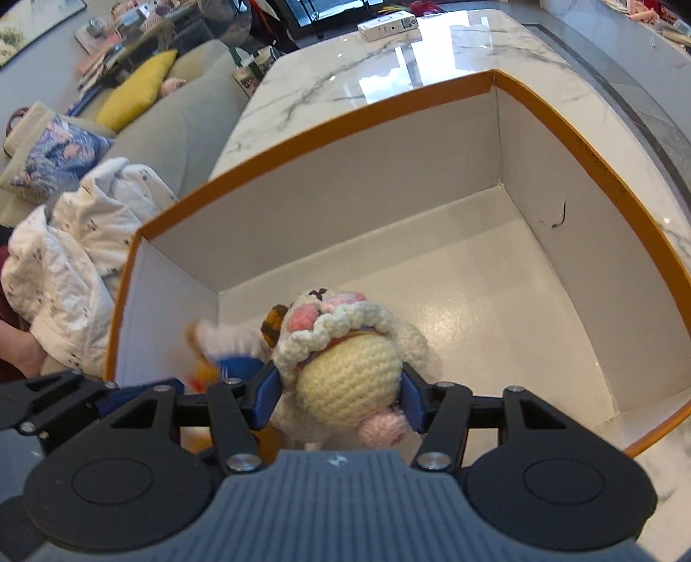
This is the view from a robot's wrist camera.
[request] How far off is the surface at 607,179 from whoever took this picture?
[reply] 107 millimetres
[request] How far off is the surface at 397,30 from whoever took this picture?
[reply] 507 millimetres
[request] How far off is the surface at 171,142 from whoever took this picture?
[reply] 838 millimetres
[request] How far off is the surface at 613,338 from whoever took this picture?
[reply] 144 millimetres
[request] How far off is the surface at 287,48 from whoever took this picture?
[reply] 1440 millimetres
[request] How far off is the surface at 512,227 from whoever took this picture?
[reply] 234 millimetres
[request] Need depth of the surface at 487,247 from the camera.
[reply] 235 millimetres
